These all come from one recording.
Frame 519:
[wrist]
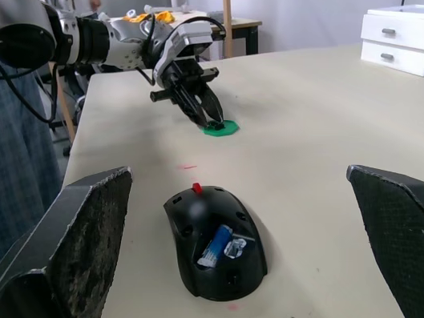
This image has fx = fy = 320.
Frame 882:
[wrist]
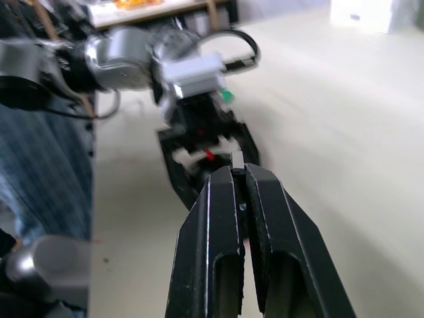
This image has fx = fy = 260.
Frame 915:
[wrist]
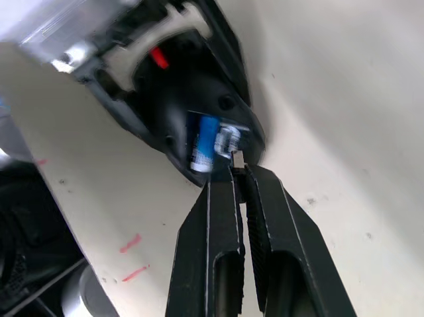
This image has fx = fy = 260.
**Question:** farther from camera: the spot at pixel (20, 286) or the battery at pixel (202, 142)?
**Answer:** The spot at pixel (20, 286), it's more distant.

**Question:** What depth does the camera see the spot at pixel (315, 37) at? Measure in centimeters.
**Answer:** The camera is 16.2 centimetres from the spot at pixel (315, 37).

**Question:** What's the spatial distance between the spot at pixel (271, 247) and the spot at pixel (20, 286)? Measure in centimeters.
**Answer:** I'd say 36.6 centimetres.

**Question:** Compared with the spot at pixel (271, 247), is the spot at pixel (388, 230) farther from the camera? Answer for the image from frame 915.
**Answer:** yep

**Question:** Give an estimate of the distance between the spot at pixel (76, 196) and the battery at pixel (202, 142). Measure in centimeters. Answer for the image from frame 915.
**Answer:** Roughly 12.2 centimetres in a straight line.

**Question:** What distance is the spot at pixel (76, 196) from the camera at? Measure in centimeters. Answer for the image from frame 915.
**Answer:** It's 20.1 centimetres away.

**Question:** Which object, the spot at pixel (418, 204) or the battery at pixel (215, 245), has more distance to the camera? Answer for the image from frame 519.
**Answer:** Farther: the battery at pixel (215, 245)

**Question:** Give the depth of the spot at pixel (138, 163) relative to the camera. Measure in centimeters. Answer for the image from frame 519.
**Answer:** 36.1 centimetres or so.

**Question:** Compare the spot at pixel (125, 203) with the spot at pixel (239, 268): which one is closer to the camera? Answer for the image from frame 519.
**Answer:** Should be the spot at pixel (125, 203).

